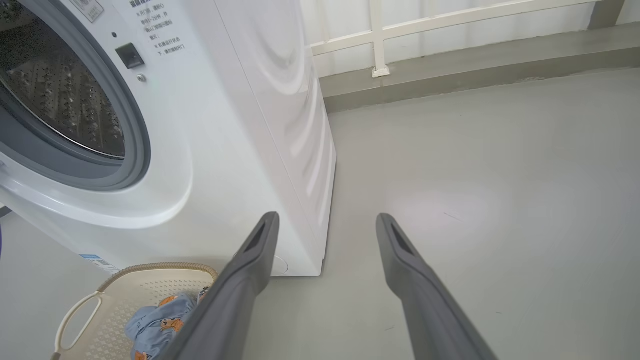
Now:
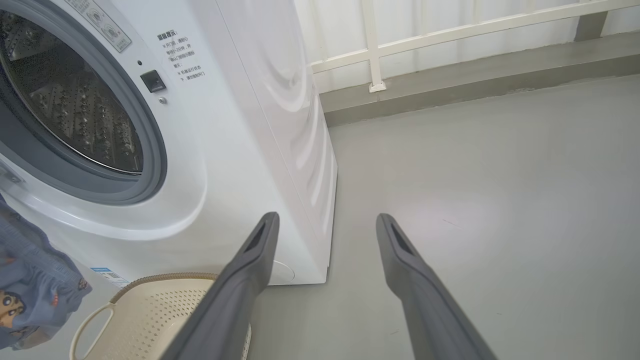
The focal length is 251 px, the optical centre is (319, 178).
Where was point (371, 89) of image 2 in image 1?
[374, 74]
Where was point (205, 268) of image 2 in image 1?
[195, 258]
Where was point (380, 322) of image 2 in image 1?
[375, 317]
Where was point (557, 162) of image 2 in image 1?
[565, 156]
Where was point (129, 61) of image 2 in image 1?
[102, 33]
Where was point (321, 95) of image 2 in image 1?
[321, 79]
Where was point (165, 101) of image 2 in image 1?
[144, 78]
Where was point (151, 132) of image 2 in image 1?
[131, 114]
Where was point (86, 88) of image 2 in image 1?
[71, 66]
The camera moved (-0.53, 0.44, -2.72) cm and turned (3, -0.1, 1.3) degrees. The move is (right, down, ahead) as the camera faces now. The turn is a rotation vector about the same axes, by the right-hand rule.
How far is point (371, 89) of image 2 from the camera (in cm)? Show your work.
In image 1: (374, 74)
Lens distortion: small
Without the rotation = (374, 74) rotated by (-3, 0.1, -1.3) degrees = (371, 88)
Parallax in y = 88 − 89 = -1 px, too small to triangulate
Depth ≈ 107.8 cm
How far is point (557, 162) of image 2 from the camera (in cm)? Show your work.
In image 1: (565, 156)
Lens distortion: too large to triangulate
Depth ≈ 60.5 cm
